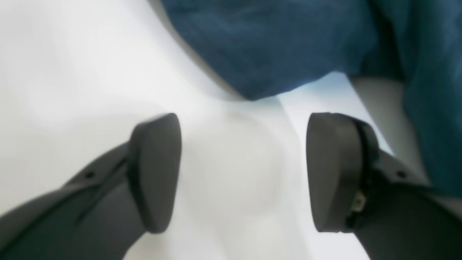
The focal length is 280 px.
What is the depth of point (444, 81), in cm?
11.3
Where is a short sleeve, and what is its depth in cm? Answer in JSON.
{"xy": [265, 26], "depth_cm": 12.0}
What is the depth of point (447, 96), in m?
0.11
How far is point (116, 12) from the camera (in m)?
0.13
